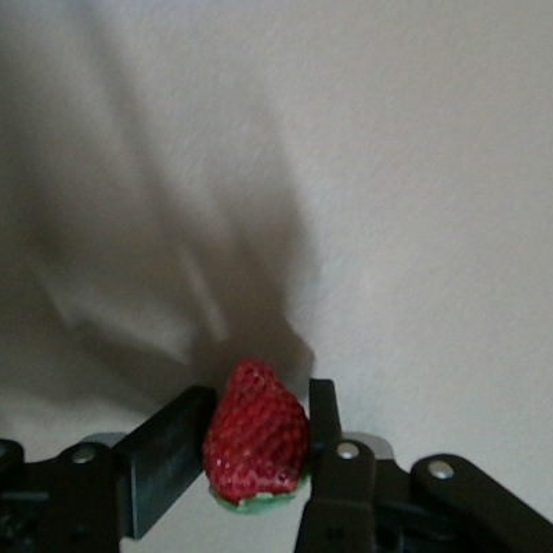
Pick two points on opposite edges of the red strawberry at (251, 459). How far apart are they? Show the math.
Physical span: about 3.1 cm
Endpoints: (237, 504), (278, 379)
Span in the image = sqrt((278 - 237)^2 + (504 - 379)^2) = 132 px
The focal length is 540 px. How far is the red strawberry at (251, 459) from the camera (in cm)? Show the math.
Distance = focal length * physical span / span in the image = 540 * 3.1 / 132 = 12.7 cm
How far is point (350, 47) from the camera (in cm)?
12.9
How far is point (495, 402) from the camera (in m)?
0.187
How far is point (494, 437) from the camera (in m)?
0.193
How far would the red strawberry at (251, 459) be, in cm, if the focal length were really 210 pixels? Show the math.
Distance = focal length * physical span / span in the image = 210 * 3.1 / 132 = 4.9 cm
